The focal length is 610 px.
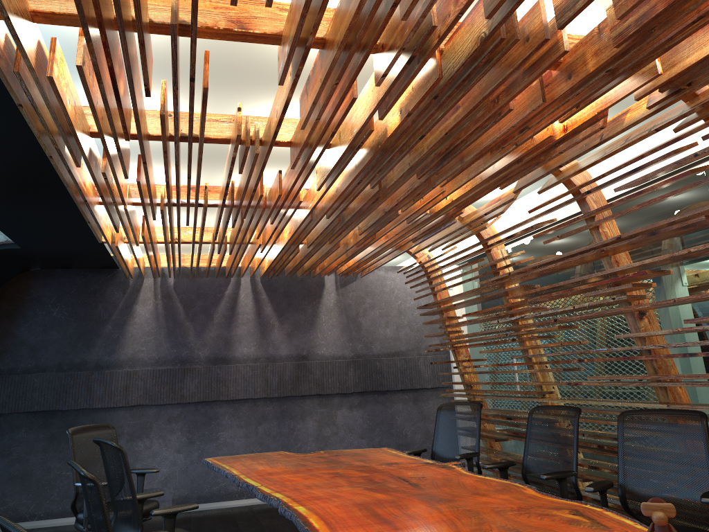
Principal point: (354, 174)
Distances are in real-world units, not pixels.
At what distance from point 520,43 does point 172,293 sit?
6791 mm

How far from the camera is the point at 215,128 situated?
13.4 feet

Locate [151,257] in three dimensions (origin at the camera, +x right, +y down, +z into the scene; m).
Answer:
(-2.41, 0.98, 7.21)

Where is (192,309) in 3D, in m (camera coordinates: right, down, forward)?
(-2.24, 1.87, 8.39)

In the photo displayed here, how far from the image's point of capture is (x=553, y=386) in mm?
5893

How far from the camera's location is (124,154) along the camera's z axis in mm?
3888

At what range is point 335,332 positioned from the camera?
8800 millimetres

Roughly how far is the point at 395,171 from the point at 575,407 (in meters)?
2.29

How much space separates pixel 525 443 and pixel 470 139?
2.71 m

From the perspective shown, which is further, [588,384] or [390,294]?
[390,294]

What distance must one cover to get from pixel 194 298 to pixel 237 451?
6.88 feet

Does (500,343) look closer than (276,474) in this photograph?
No

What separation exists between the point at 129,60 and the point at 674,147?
461 centimetres

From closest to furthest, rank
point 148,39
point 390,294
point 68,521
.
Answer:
point 148,39, point 68,521, point 390,294

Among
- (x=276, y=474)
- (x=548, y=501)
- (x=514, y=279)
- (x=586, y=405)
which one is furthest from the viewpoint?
(x=586, y=405)

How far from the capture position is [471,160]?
169 inches

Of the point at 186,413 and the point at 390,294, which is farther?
the point at 390,294

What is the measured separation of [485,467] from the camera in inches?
188

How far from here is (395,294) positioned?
9.22m

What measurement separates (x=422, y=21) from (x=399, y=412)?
7390 millimetres

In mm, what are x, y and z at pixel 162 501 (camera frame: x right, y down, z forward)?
(-2401, 4084, 7587)

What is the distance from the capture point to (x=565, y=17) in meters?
2.55

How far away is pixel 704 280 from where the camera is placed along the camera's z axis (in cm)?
504
